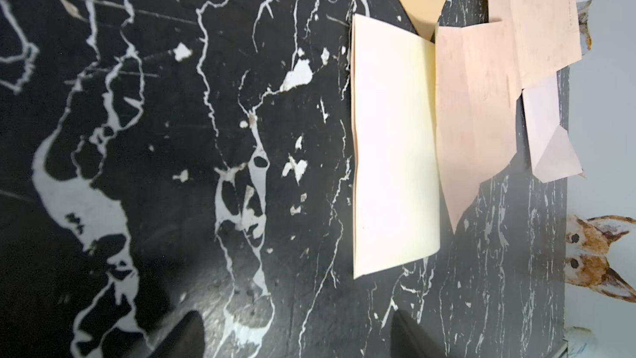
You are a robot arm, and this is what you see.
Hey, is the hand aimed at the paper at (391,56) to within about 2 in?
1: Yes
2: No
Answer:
2
